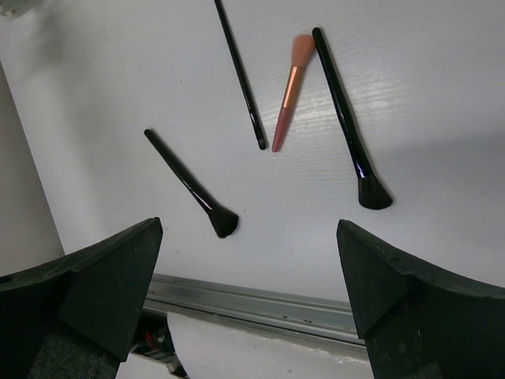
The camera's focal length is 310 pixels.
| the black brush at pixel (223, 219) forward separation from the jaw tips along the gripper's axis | 14 cm. |
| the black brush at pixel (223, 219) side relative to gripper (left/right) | Left. |
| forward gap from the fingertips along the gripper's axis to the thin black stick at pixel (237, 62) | 23 cm. |
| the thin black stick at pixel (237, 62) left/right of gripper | Left. |
